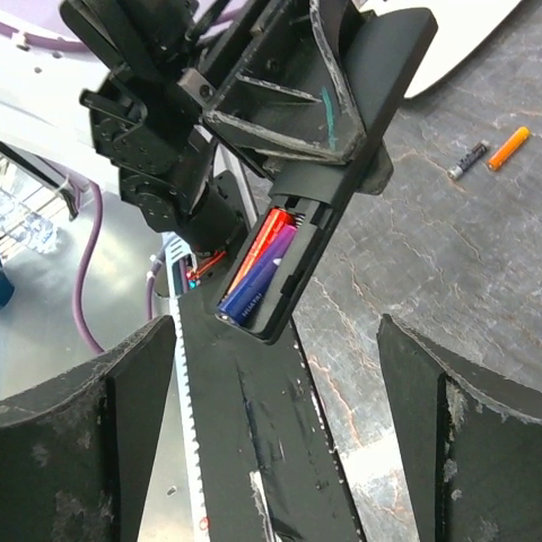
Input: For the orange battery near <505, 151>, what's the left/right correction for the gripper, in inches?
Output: 7.6 inches to the right.
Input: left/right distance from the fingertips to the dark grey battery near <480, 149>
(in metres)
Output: 0.179 metres to the right.
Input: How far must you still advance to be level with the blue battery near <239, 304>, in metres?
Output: Around 0.012 metres.
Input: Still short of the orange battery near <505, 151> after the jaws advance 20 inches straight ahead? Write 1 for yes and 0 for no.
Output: 0
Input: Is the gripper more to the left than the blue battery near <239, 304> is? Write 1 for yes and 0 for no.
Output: 0
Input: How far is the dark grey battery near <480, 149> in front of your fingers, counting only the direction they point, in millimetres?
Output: Around 242 millimetres.
